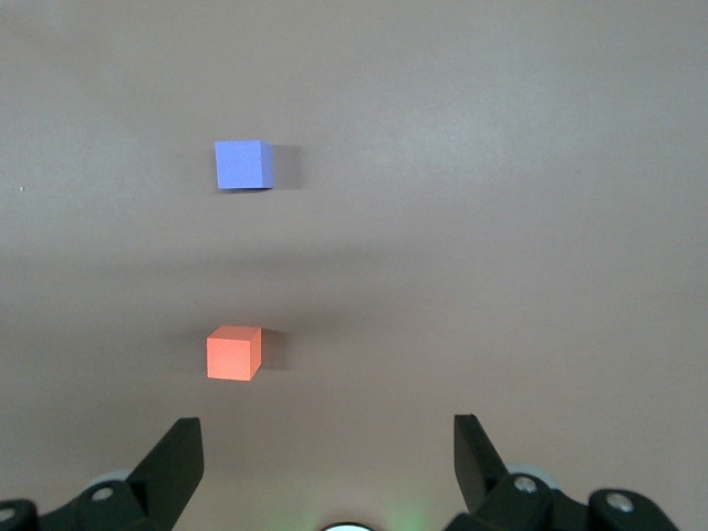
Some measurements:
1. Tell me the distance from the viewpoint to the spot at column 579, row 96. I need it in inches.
It's 22.3 in away.
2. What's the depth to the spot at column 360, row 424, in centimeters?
Approximately 67.5 cm.
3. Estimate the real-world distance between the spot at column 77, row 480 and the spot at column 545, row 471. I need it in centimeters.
approx 77.8 cm
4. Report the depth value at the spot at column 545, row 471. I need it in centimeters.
It's about 67.2 cm away.
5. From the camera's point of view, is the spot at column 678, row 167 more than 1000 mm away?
No
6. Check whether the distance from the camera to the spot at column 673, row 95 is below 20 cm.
No
